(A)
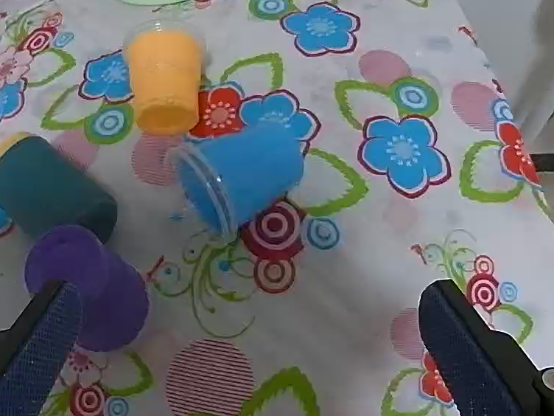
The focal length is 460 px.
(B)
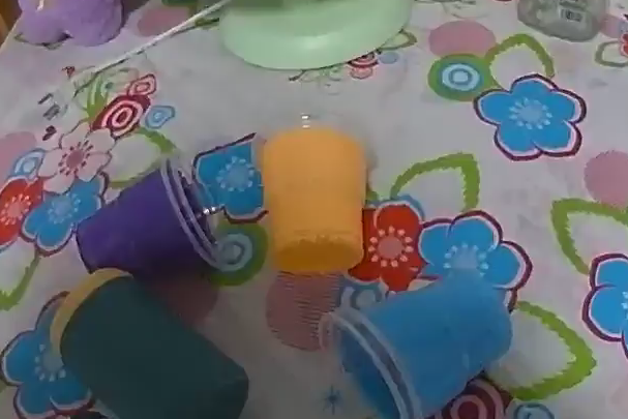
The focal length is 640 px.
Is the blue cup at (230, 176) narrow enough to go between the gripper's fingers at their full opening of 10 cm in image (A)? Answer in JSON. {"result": true}
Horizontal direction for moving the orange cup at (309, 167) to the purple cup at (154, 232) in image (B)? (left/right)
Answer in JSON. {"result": "left"}
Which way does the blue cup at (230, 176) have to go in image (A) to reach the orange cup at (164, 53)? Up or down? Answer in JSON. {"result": "up"}
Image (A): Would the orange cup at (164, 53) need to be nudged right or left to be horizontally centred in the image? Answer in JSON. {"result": "right"}
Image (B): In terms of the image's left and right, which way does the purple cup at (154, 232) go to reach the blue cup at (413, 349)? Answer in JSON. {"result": "right"}
